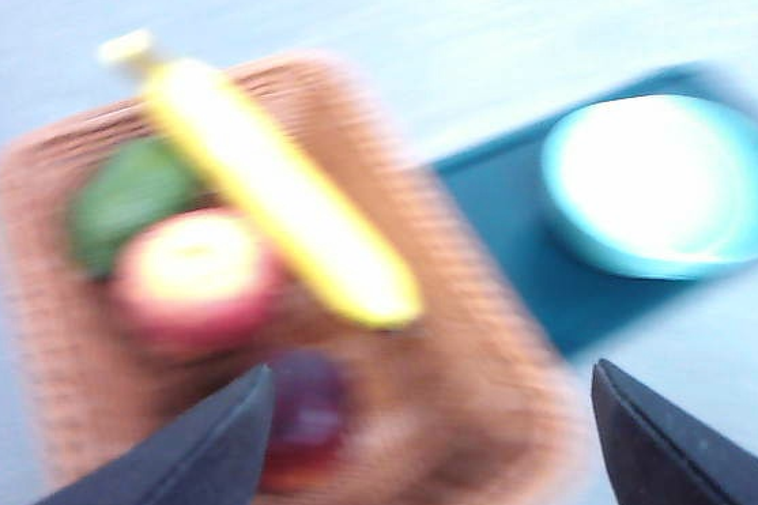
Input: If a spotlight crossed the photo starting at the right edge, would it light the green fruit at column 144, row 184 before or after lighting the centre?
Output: After
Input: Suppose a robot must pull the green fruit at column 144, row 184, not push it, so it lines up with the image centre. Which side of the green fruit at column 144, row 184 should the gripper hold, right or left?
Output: Right
